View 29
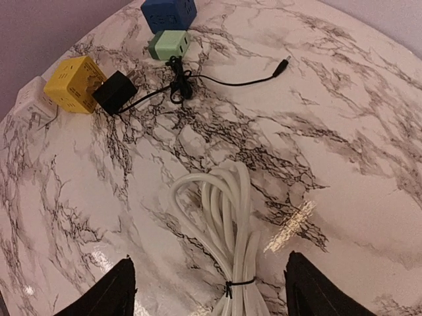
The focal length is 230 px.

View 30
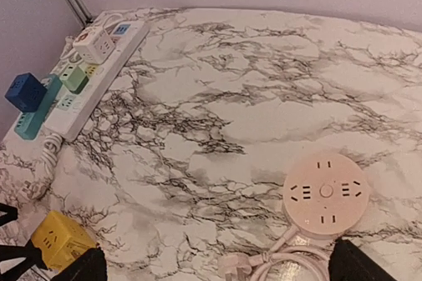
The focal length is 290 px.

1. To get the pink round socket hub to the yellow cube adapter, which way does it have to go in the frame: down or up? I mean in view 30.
down
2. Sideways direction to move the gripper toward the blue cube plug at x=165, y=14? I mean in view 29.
left
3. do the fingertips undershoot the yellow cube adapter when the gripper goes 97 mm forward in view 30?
yep
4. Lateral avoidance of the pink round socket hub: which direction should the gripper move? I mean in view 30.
left
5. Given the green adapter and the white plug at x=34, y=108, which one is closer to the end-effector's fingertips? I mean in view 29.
green adapter
